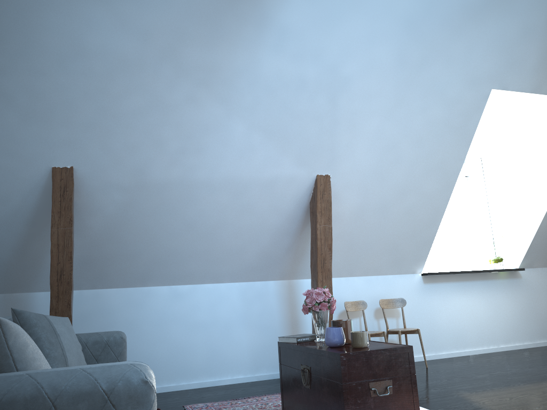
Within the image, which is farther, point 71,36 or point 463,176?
point 463,176

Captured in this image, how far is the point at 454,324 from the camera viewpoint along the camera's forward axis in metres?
5.46

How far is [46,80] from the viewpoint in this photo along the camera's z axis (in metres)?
3.33

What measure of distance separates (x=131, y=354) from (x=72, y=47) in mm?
2633

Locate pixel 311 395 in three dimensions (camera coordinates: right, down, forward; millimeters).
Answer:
(214, 1066, 2651)

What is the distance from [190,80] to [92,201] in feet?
4.20

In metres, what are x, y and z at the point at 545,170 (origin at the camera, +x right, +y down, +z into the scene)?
(3.20, -0.41, 5.56)

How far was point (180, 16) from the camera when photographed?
3.38m

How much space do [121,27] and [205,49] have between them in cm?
60

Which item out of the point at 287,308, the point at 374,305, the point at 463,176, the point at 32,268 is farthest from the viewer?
the point at 463,176

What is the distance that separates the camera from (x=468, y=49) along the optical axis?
418 centimetres

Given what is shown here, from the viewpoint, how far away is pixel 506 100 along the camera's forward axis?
476cm

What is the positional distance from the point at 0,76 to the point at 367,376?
3.03 meters

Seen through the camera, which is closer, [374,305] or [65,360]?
[65,360]

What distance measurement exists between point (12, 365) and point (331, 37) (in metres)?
3.21

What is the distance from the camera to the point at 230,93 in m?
3.76

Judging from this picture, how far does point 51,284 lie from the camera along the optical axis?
3591 millimetres

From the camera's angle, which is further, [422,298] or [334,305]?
[422,298]

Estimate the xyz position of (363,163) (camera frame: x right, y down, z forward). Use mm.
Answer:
(847, -390, 4459)

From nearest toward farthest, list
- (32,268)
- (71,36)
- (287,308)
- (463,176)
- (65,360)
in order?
(65,360)
(71,36)
(32,268)
(287,308)
(463,176)

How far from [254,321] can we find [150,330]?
0.99 m

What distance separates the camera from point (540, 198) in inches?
222

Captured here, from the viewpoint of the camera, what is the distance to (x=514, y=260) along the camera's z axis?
5.98 meters
